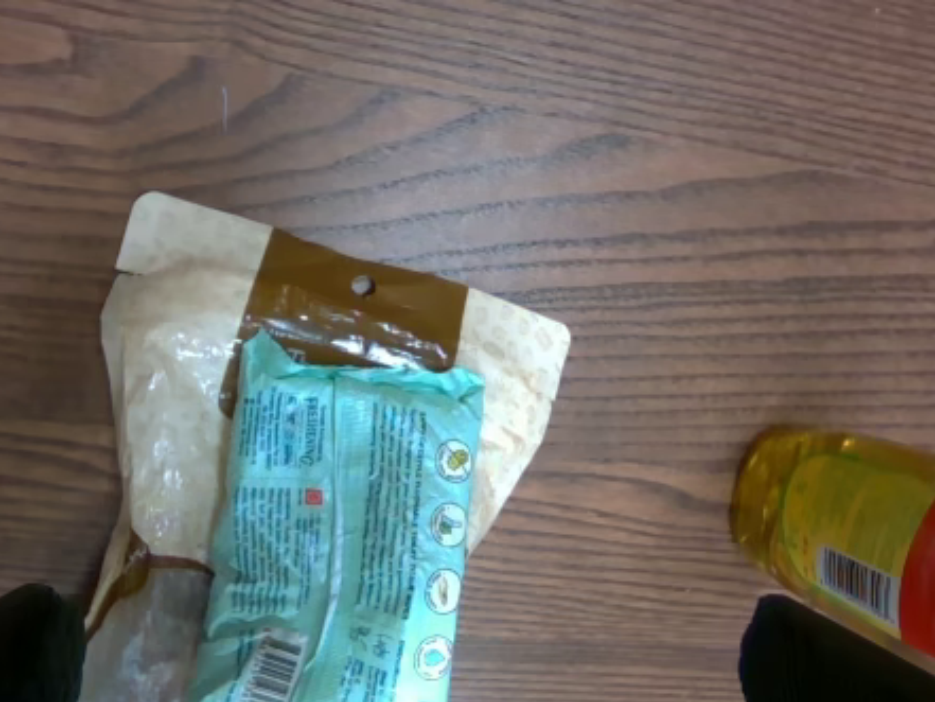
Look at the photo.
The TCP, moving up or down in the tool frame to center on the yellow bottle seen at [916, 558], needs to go 2.7 inches down.
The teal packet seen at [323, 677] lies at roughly 7.8 inches from the camera.
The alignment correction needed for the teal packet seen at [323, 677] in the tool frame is 0.9 inches left and 3.6 inches down.
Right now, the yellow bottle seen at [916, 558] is 7.7 inches from the gripper tips.
